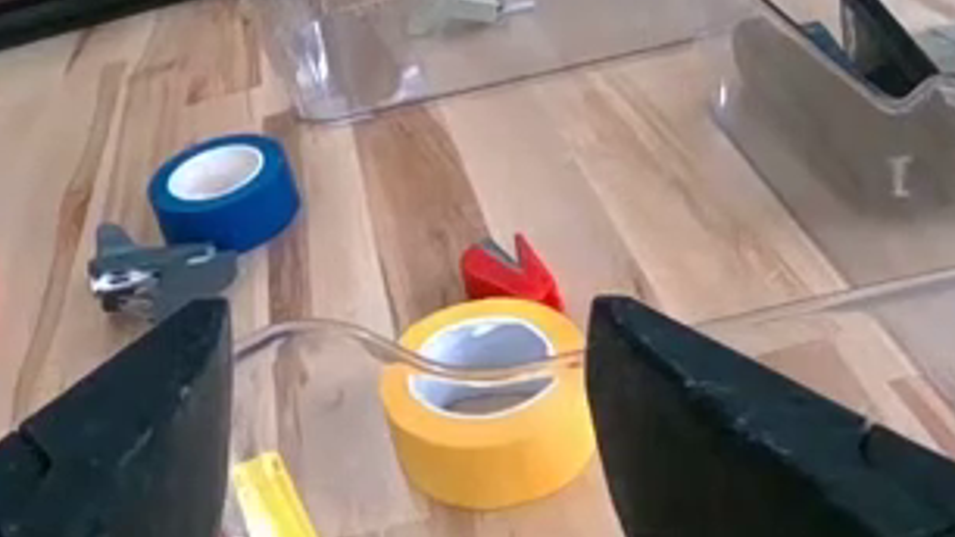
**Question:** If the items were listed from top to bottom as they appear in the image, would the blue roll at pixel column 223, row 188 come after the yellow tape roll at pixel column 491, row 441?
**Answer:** No

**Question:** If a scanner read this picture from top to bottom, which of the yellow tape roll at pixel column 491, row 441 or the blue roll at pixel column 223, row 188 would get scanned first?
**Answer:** The blue roll

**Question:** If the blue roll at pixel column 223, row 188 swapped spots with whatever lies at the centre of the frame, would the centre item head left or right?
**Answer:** Left

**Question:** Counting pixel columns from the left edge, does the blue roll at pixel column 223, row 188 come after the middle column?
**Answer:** No

